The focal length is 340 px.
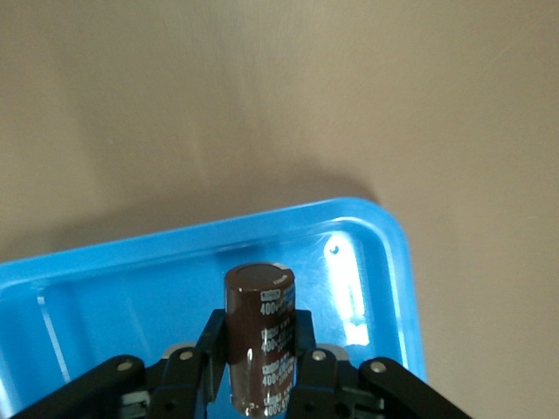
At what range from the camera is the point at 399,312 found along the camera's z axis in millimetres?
192

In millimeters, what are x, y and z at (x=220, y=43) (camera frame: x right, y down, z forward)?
(-36, -100, 198)

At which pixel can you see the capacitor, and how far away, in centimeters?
(259, 336), 13.7 centimeters

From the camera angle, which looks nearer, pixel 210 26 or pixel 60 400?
pixel 60 400

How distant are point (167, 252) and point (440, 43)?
0.20m

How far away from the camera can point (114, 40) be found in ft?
0.65

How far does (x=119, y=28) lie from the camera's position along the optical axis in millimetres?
197

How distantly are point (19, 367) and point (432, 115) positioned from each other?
302mm

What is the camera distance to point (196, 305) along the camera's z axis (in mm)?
224

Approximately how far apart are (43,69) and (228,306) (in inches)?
7.24

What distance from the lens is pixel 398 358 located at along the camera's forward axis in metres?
0.20

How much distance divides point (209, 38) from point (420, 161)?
0.15m

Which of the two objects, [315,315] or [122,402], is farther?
[315,315]

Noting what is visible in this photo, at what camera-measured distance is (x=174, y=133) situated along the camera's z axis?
20.7cm

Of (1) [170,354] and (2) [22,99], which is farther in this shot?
(2) [22,99]

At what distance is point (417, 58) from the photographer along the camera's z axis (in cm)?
19.8

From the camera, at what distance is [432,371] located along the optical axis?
0.771 ft

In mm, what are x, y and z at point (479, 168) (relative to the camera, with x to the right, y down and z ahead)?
(123, -28, 209)
